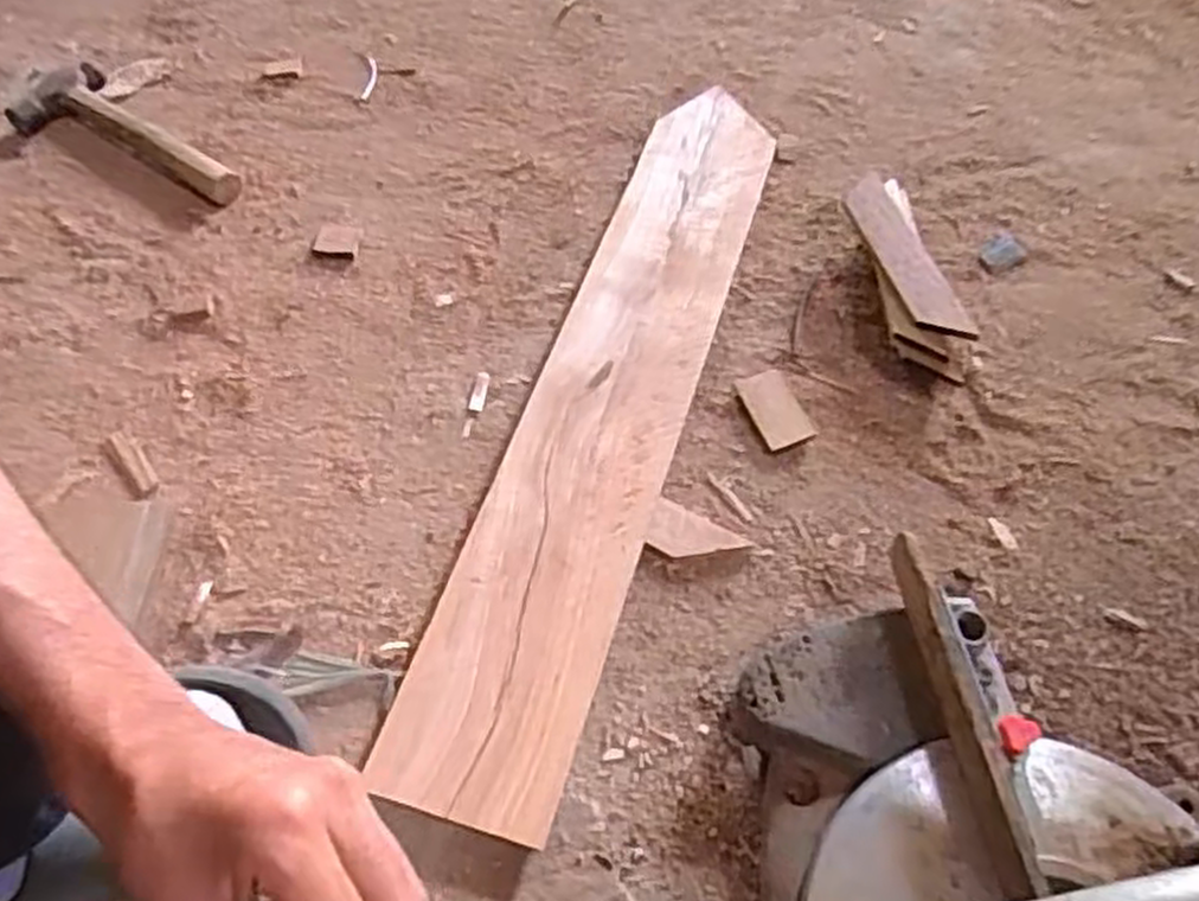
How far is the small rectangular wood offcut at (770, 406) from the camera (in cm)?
66.8
